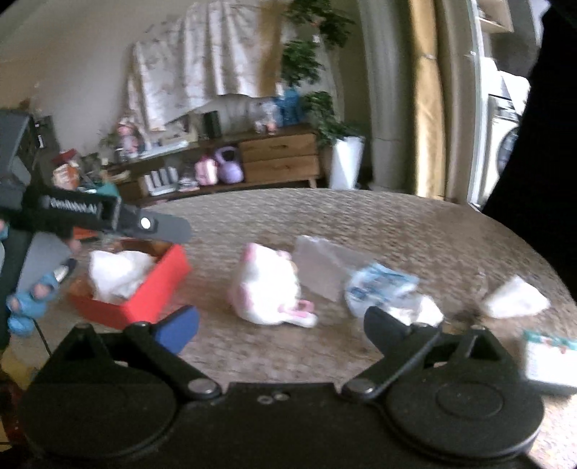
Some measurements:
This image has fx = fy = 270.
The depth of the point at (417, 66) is 44.3 inches.
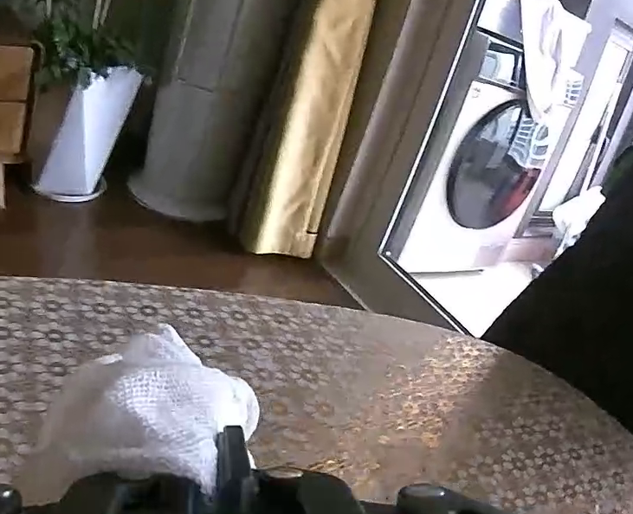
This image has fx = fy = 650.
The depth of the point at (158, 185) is 73.4 inches.
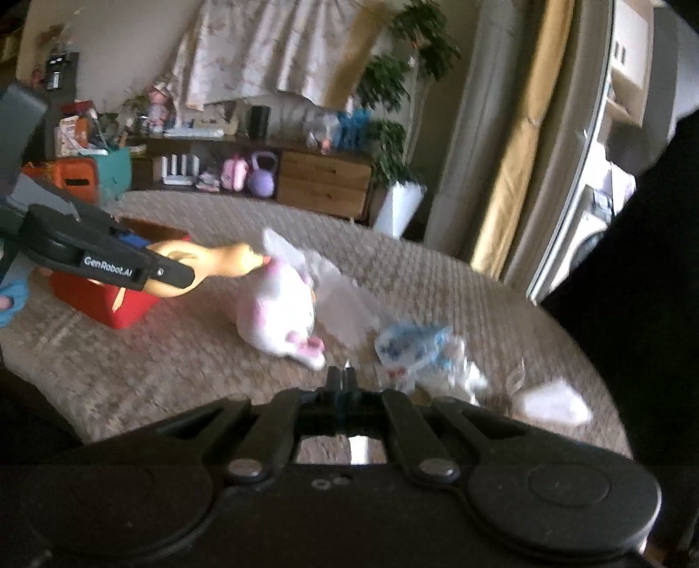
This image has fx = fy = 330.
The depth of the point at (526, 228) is 57.2 inches.
